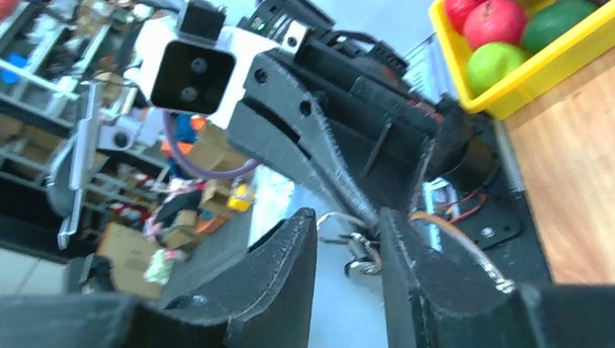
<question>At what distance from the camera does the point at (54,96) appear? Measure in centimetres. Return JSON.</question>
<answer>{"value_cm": 403}</answer>
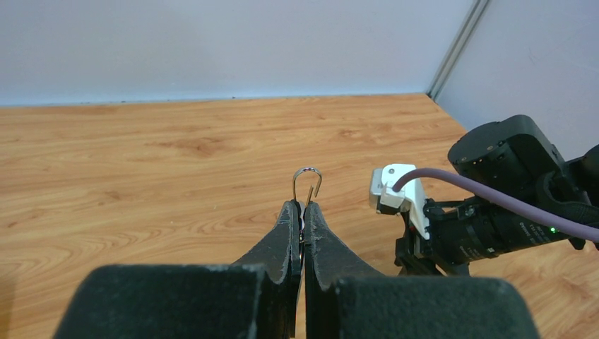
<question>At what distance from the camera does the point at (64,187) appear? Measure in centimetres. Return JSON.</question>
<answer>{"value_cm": 43}</answer>
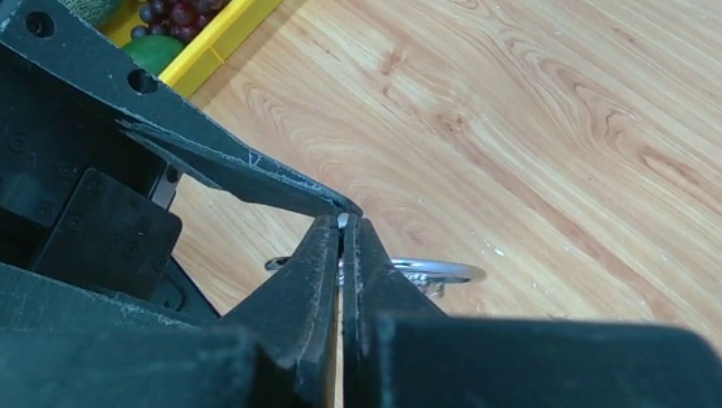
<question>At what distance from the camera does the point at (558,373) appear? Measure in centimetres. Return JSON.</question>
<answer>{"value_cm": 3}</answer>
